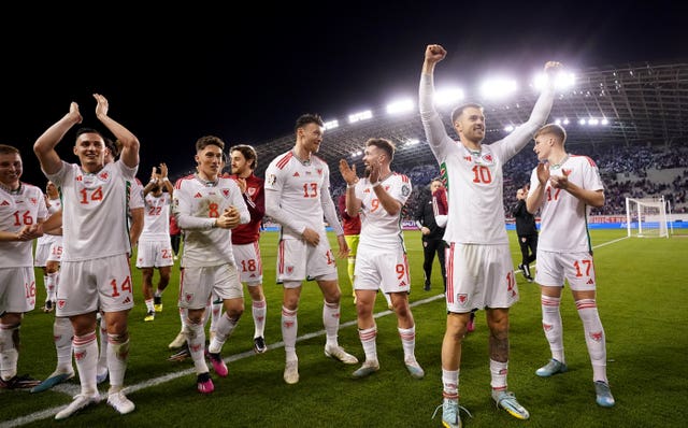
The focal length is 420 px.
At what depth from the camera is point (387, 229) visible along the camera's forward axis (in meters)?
4.40

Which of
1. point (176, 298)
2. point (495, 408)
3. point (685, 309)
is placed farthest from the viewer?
point (176, 298)

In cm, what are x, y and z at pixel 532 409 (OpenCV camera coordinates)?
(152, 157, 336)

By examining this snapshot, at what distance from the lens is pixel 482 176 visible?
333cm

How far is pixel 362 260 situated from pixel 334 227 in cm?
57

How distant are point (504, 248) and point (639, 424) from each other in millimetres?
1562

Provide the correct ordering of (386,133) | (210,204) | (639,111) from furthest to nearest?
(386,133), (639,111), (210,204)

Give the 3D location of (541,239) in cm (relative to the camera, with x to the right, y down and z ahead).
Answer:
(195, 25, 413)

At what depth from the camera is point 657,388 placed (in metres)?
3.67

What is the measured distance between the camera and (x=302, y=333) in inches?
234

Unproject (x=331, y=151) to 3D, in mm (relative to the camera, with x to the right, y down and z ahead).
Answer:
(-1444, -7347, 48781)

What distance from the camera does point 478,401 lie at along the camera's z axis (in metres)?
3.50

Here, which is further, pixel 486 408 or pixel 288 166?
pixel 288 166

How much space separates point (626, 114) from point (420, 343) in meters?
40.0

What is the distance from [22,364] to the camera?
4781 millimetres

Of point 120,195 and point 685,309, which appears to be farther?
point 685,309

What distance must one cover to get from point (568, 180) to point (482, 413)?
2132mm

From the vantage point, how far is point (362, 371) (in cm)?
416

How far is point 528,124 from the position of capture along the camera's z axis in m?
3.55

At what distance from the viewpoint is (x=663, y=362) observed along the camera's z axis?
432cm

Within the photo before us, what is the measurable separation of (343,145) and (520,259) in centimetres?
3463

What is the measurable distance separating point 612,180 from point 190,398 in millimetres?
46793

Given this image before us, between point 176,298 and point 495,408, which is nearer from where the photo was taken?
point 495,408
